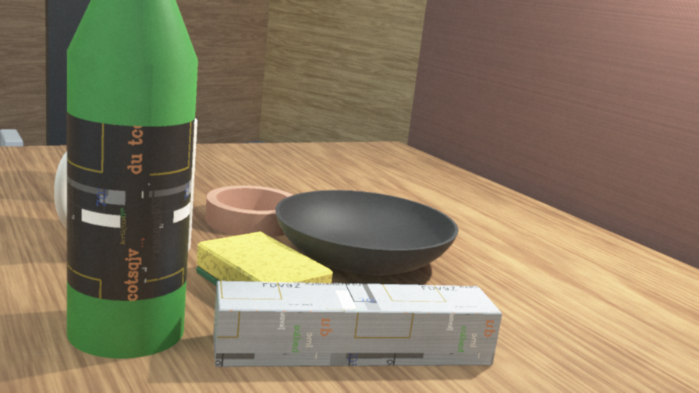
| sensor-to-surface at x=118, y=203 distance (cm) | 43 |
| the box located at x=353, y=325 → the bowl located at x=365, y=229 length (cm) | 26 |
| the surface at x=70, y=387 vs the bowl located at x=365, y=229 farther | bowl located at x=365, y=229 |
